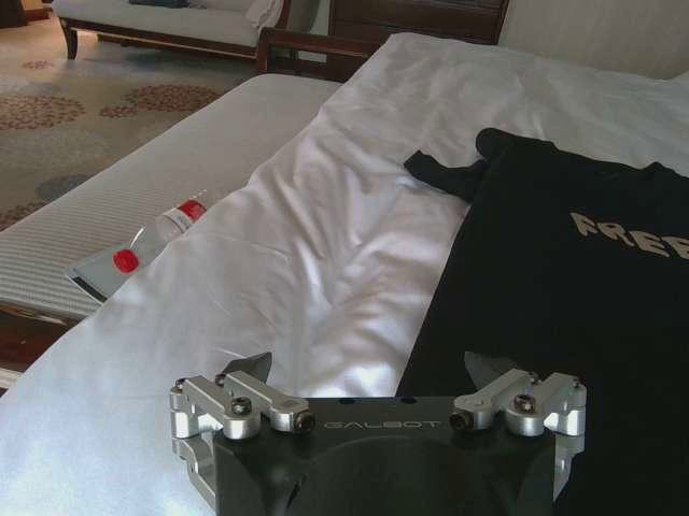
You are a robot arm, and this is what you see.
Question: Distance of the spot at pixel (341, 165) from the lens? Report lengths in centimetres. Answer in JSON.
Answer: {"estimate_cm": 55.5}

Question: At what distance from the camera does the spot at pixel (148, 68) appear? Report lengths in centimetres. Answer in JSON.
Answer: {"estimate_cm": 311.8}

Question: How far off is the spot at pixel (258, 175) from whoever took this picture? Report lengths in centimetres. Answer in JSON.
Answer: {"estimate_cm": 53.3}

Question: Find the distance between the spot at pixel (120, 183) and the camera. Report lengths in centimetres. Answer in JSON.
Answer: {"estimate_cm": 84.4}

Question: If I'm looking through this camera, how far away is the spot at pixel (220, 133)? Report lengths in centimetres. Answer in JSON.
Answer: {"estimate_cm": 110.0}

